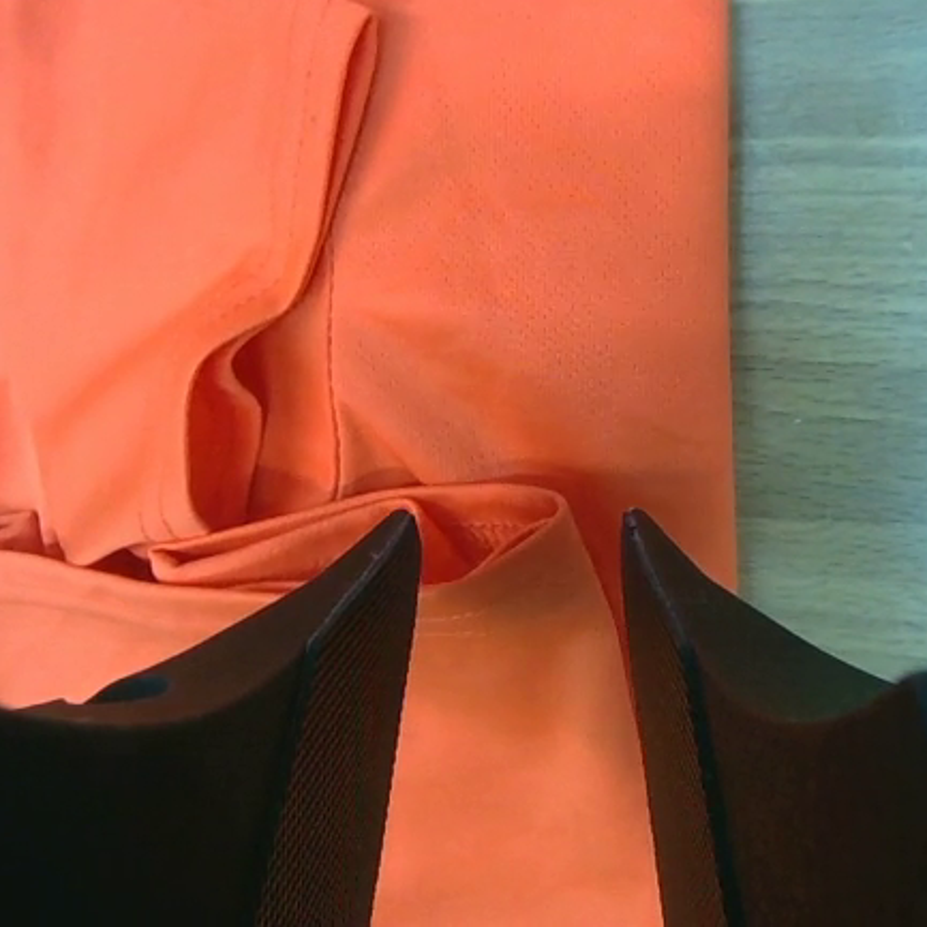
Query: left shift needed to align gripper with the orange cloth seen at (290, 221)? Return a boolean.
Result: True
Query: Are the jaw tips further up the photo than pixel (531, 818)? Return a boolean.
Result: True.
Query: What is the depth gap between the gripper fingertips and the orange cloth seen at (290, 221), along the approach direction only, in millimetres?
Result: 63 millimetres.
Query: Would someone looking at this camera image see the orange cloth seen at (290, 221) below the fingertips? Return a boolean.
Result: False.
